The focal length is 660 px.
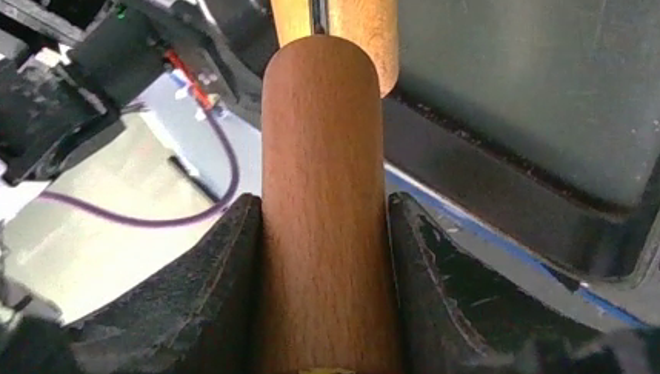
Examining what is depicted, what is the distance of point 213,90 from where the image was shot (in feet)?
1.697

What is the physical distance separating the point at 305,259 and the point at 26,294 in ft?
3.157

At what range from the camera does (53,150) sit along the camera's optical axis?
1.512 feet

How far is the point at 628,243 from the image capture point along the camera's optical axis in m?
0.244

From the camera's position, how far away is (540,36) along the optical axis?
20.7cm

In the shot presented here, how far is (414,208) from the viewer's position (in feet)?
0.421

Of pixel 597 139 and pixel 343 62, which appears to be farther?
pixel 597 139

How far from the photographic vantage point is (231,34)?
34.9cm

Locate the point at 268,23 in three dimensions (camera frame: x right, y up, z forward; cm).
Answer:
(-3.3, 8.8, 35.0)

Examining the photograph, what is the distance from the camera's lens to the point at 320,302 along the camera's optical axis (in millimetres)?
107

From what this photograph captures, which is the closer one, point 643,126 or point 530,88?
point 643,126

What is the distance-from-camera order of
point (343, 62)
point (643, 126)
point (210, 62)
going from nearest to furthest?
point (343, 62), point (643, 126), point (210, 62)

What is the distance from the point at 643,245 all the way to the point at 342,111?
0.141m

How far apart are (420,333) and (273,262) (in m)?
0.045

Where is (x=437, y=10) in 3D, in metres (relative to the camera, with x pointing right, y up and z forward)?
(0.039, 0.064, 0.235)

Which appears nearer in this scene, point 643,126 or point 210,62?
point 643,126

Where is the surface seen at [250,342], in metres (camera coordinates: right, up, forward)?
(-0.012, -0.024, 0.105)

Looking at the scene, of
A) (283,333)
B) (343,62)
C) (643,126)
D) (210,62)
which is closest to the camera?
(283,333)

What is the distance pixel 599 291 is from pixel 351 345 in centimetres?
24.7

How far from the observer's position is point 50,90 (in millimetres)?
462

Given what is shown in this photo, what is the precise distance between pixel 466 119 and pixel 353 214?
0.176 meters

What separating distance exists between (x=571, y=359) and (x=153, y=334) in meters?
0.051

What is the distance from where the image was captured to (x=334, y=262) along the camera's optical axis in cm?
11.3
